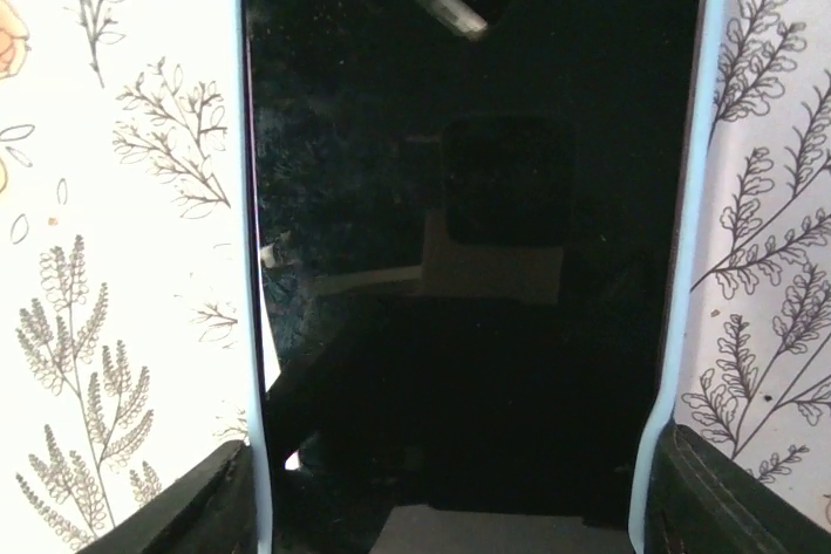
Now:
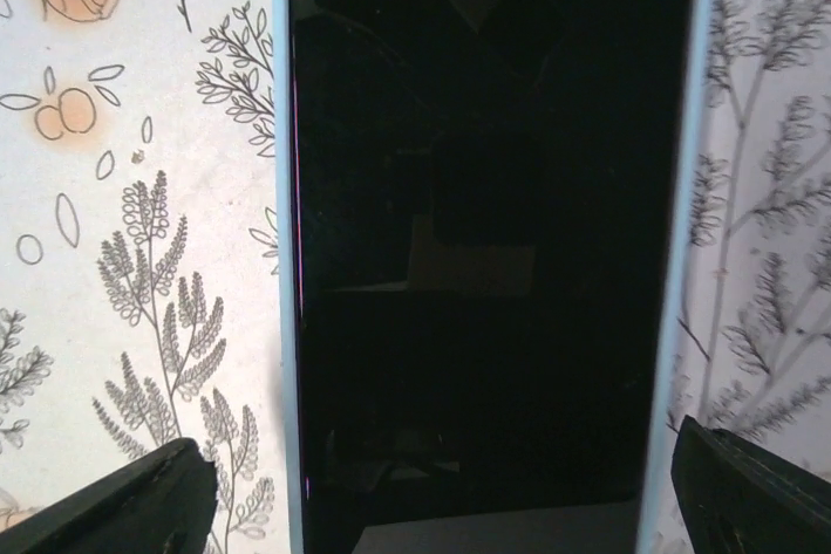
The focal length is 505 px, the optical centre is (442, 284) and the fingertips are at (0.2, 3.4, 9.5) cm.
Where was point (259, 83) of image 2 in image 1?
[178, 142]
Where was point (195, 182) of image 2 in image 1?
[114, 246]
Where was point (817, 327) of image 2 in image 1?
[786, 393]
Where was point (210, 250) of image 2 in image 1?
[133, 317]
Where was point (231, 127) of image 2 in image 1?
[151, 188]
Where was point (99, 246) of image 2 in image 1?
[16, 313]
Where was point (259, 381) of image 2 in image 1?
[190, 453]
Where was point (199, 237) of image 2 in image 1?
[121, 304]
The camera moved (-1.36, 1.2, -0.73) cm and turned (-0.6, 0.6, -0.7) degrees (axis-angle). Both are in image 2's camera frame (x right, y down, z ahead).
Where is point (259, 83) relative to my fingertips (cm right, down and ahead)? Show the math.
In image 1: (178, 142)
Lens distortion: small
Corrected for the turn = (178, 142) rotated by (0.6, -0.6, 0.7) degrees = (172, 132)
Shift in x = 172 - 259 = -87 px
Pixels from centre = 172 - 442 = -270 px
Depth = (focal length * move right - pixels from centre * move ahead) / shift = (505 * (-1.36) - (-270) * (-0.73)) / (-87) = (-686.8 - 197.1) / (-87) = -883.9 / (-87) = 10.2 cm
Right of the camera = (x - centre x) * depth / focal length = (259 - 442) * 10.2 / 505 = -3.7 cm
Down from the camera = (y - centre y) * depth / focal length = (83 - 284) * 10.2 / 505 = -4.1 cm
Offset = (right, down, depth) - fingertips = (-3.7, -4.1, 10.2) - (0.2, 3.4, 9.5) = (-3.9, -7.5, 0.7) cm
Is that point where the fingertips would close? no
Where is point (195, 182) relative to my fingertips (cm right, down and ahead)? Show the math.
In image 1: (114, 246)
Lens distortion: small
Corrected for the turn = (114, 246) rotated by (0.6, -0.6, 0.7) degrees = (107, 236)
Shift in x = 107 - 195 = -88 px
Pixels from centre = 107 - 442 = -335 px
Depth = (focal length * move right - pixels from centre * move ahead) / shift = (505 * (-1.36) - (-335) * (-0.73)) / (-88) = (-686.8 - 244.55) / (-88) = -931.35 / (-88) = 10.6 cm
Right of the camera = (x - centre x) * depth / focal length = (195 - 442) * 10.6 / 505 = -5.2 cm
Down from the camera = (y - centre y) * depth / focal length = (182 - 284) * 10.6 / 505 = -2.1 cm
Offset = (right, down, depth) - fingertips = (-5.2, -2.1, 10.6) - (0.2, 3.4, 9.5) = (-5.4, -5.5, 1.1) cm
Is that point where the fingertips would close? no
